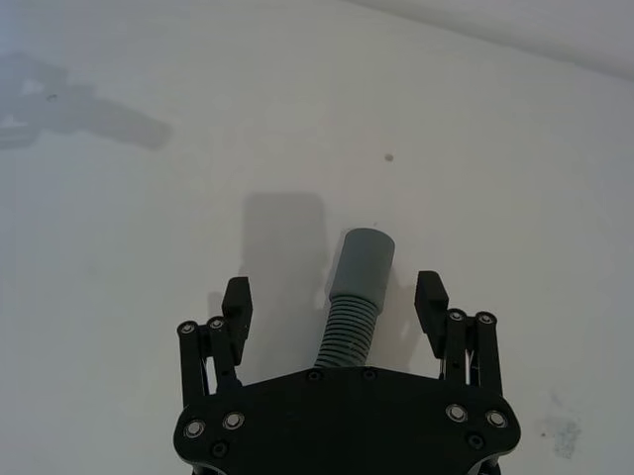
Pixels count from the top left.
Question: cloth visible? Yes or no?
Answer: no

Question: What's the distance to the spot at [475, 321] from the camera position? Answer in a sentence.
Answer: As far as I can tell, the spot at [475, 321] is 14.6 centimetres from the camera.

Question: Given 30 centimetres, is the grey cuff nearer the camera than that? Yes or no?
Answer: yes

